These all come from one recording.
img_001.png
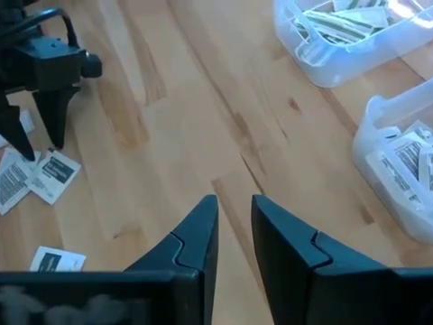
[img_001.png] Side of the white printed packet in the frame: left.
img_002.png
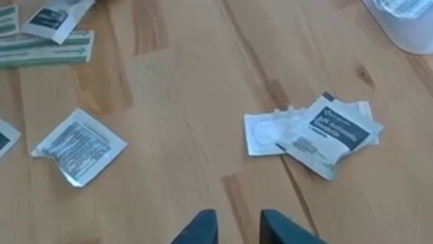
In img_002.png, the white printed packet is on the left.
